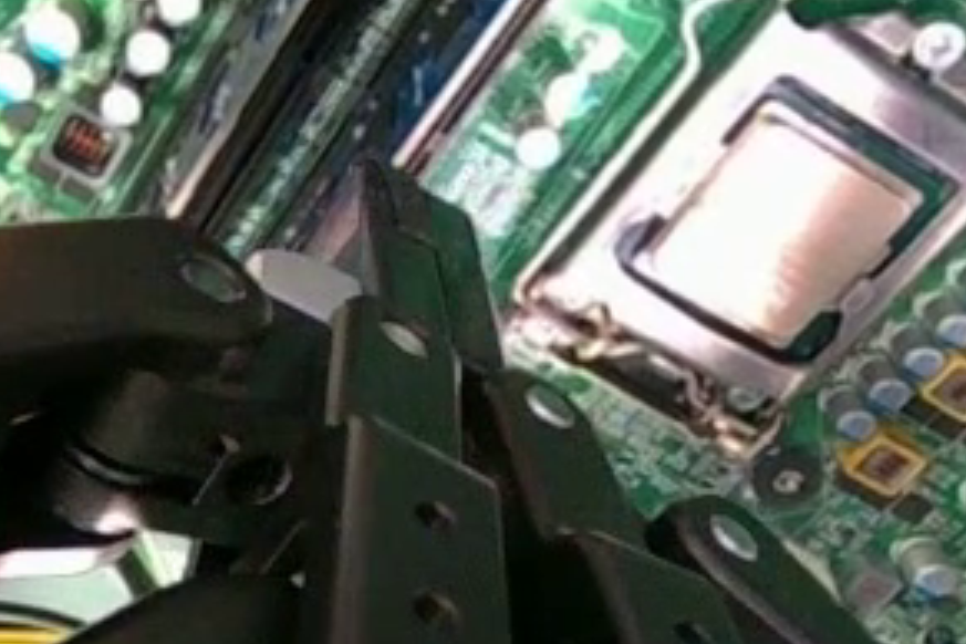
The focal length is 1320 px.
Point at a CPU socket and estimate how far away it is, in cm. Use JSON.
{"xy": [751, 234], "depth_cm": 19.7}
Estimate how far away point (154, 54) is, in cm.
18.1
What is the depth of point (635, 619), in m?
0.095
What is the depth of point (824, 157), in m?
0.190
